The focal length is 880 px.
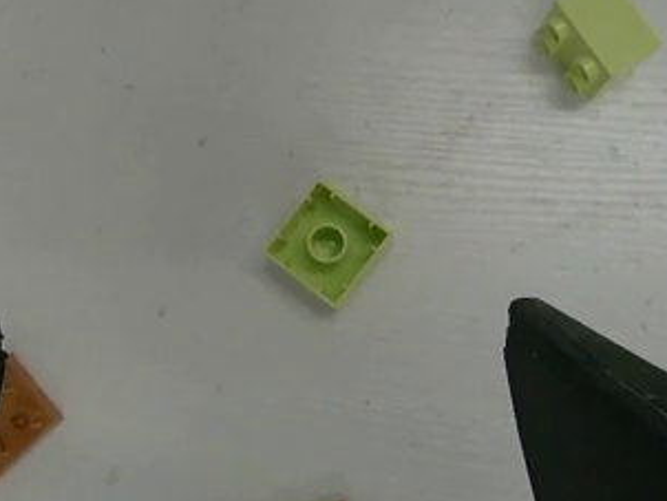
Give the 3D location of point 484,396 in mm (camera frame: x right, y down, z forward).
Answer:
(51, 49, 303)

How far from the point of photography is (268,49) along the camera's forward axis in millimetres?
317

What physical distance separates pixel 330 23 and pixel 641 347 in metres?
0.157

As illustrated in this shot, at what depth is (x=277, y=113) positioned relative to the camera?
0.315m

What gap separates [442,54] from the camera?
31.3 cm

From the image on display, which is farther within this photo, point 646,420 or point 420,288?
point 420,288

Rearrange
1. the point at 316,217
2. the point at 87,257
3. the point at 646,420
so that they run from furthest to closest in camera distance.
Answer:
1. the point at 87,257
2. the point at 316,217
3. the point at 646,420

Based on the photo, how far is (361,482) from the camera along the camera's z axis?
0.994 feet

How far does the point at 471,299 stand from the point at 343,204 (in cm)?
5.7

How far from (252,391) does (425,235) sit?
3.21 inches

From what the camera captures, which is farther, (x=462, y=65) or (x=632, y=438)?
(x=462, y=65)

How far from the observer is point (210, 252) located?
31.2cm

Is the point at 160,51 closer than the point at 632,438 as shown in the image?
No

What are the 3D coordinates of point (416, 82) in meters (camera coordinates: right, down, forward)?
(0.029, -0.060, 0.313)

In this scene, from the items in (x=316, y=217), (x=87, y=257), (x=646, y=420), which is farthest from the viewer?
(x=87, y=257)

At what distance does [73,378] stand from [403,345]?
118mm

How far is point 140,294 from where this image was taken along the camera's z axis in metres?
0.313

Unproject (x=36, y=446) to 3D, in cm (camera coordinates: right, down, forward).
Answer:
(-10.7, 7.0, 31.0)

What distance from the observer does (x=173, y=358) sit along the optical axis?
310 mm

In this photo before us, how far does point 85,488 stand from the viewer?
308 mm

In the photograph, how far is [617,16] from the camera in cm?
27.9

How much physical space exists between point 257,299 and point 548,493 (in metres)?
0.191

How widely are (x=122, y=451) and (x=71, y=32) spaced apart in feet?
0.513
